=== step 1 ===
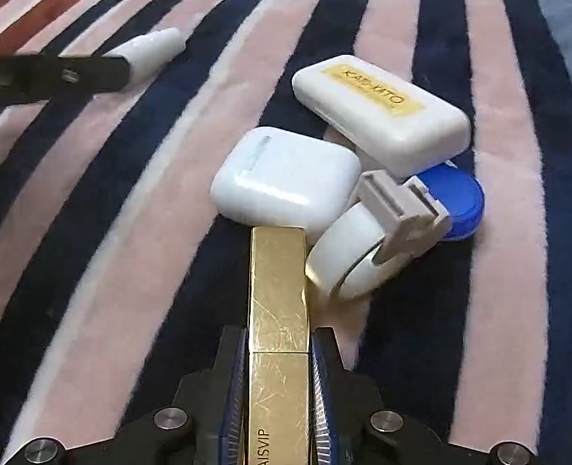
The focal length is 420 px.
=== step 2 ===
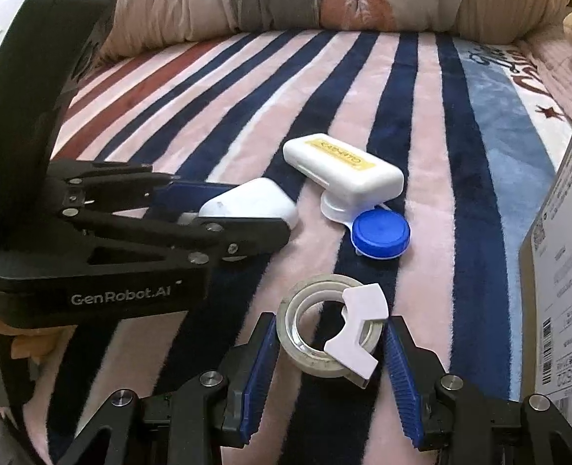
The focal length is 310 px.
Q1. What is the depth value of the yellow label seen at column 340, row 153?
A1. It's about 17.6 cm away.

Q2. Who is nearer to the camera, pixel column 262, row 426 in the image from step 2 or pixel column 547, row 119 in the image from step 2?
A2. That's pixel column 262, row 426 in the image from step 2.

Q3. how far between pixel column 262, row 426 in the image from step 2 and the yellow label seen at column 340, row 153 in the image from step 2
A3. Around 15.0 cm, point to point.

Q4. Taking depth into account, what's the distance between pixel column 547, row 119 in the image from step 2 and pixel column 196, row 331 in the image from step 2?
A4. Best guess: 36.8 cm.

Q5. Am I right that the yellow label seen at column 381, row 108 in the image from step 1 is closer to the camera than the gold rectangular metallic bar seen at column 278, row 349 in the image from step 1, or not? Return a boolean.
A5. False

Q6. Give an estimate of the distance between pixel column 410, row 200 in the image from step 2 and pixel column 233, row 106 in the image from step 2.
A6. Approximately 20.0 cm.

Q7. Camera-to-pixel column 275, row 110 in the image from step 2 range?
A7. I'd say 26.4 cm.

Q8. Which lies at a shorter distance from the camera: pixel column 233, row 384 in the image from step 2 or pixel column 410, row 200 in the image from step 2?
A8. Closer: pixel column 233, row 384 in the image from step 2

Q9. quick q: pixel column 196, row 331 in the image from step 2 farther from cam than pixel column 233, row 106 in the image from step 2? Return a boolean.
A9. False

